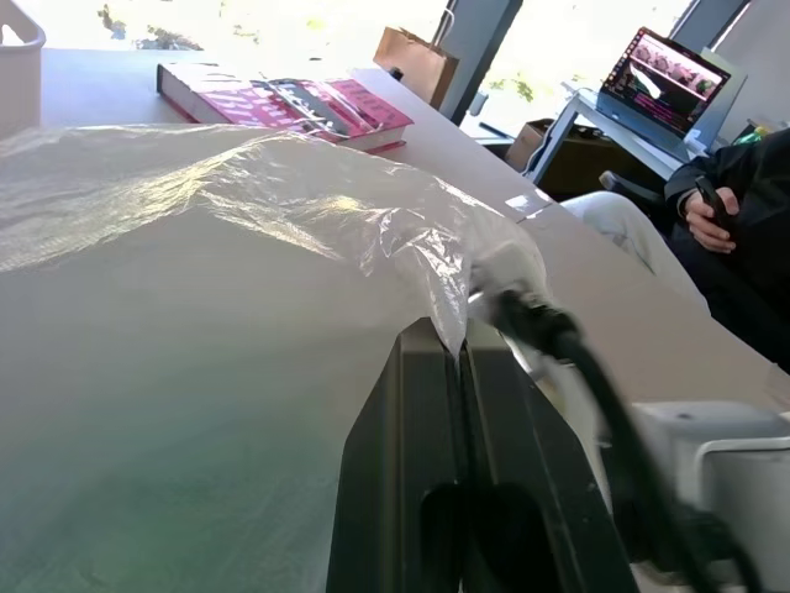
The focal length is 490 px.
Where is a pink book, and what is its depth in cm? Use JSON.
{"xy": [338, 111], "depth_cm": 53.8}
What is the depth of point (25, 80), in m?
0.284
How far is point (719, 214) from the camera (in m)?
0.865
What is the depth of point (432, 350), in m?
0.077
